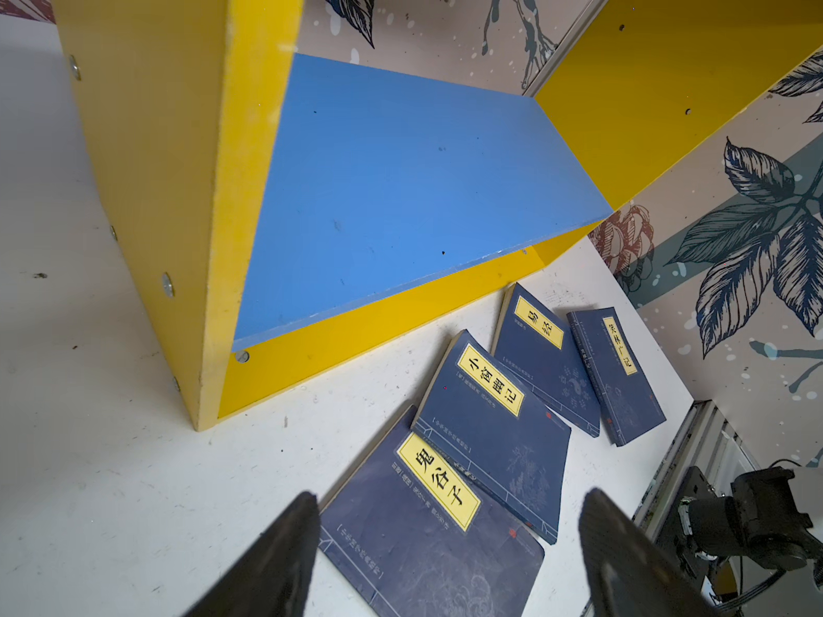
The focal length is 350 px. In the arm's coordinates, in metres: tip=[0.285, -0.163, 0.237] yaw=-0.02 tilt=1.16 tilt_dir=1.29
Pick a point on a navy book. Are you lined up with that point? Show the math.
Navy book: at (435, 554)
Spot straight below the gripper: (284, 554)
Offset right in the image ~ 0.117 m
Offset up in the image ~ 0.001 m
Image right, in the arm's axes = (cos(yaw), sin(yaw)) = (cos(-0.02), sin(-0.02)) = (1.000, -0.020)
Image up, in the arm's axes = (-sin(yaw), cos(yaw)) = (0.020, 1.000)
Move = offset right * image right + offset up * image up = 0.117 * (1.000, -0.020) + 0.001 * (0.020, 1.000) = (0.117, -0.001) m
Goal = tip + move = (0.285, -0.163) + (0.117, -0.001) = (0.402, -0.164) m
Distance to move = sqrt(0.117**2 + (-0.001)**2) = 0.117 m
Lined up (within 0.02 m)? 0.117 >= 0.02, so no
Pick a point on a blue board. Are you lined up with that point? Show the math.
Blue board: at (425, 176)
Spot straight below the gripper: (284, 554)
Offset right in the image ~ 0.023 m
Offset up in the image ~ 0.241 m
Image right, in the arm's axes = (cos(yaw), sin(yaw)) = (cos(-0.02), sin(-0.02)) = (1.000, -0.020)
Image up, in the arm's axes = (-sin(yaw), cos(yaw)) = (0.020, 1.000)
Move = offset right * image right + offset up * image up = 0.023 * (1.000, -0.020) + 0.241 * (0.020, 1.000) = (0.028, 0.241) m
Goal = tip + move = (0.285, -0.163) + (0.028, 0.241) = (0.313, 0.078) m
Distance to move = sqrt(0.028**2 + 0.241**2) = 0.243 m
Lined up (within 0.02 m)? 0.243 >= 0.02, so no
